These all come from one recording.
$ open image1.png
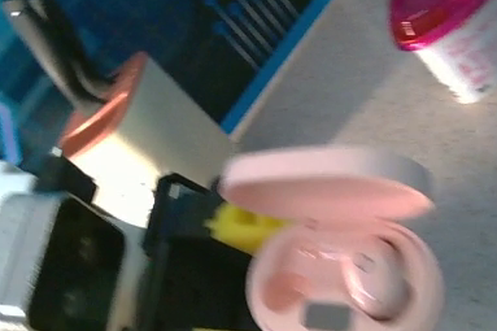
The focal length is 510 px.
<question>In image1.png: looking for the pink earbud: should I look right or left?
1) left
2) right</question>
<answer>2</answer>
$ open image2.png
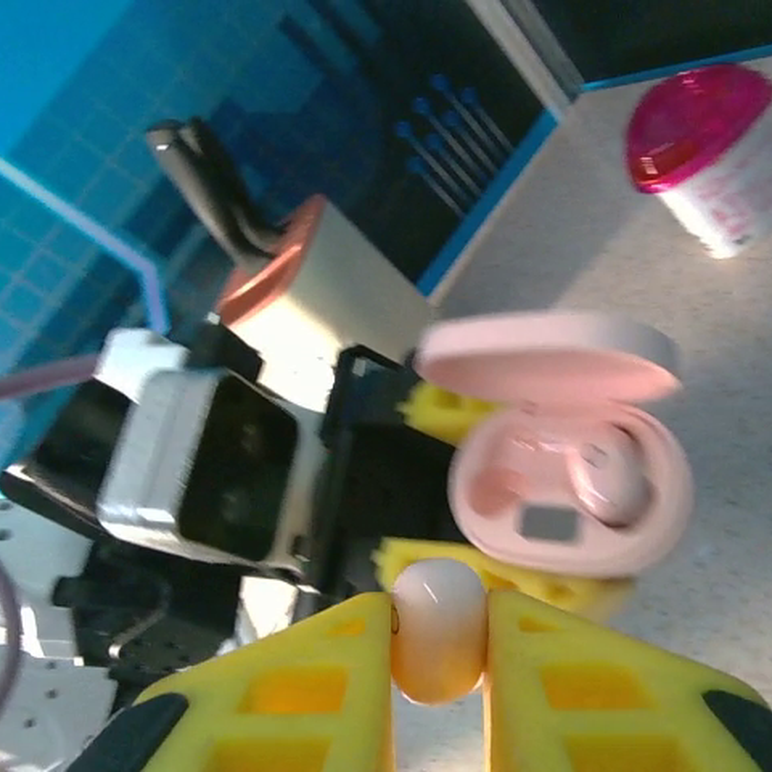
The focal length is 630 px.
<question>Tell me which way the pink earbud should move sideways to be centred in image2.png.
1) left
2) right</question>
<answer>1</answer>
